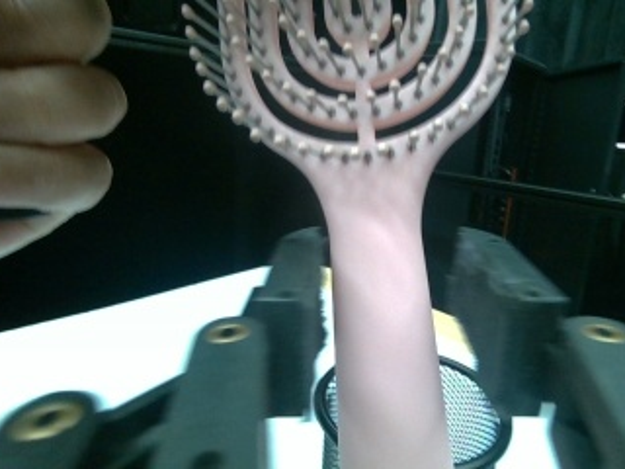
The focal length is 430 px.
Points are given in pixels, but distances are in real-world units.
Kindly provide the distance between point [524, 239] and point [336, 73].
Answer:
Roughly 1.90 meters.
Calculate the distance from point [540, 47] to point [532, 108].
Answer:
Roughly 0.33 meters.
Depth reading at point [120, 362]?
Answer:
Roughly 0.39 meters.
What's the spatial distance between point [563, 165] and point [120, 362]?
Answer:
Roughly 1.58 meters.
please estimate depth for point [336, 73]
Answer:
Roughly 0.09 meters.
I want to know how far point [563, 165] is from the camera.
Answer:
Roughly 1.47 meters.
